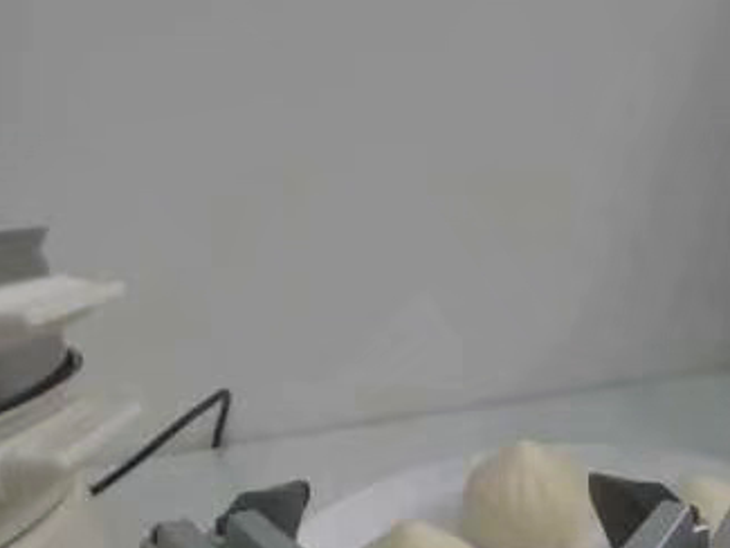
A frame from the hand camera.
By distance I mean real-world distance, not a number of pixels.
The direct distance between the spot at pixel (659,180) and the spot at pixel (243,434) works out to 0.448 m.
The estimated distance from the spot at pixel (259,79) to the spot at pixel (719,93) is 0.416 m.
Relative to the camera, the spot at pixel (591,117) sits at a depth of 0.659 m.
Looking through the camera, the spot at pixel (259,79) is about 0.643 m away.
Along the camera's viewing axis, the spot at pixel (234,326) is 0.664 m out.
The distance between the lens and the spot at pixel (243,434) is 0.673 m.
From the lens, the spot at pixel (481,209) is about 0.662 m away.
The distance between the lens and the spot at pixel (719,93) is 0.662 m.
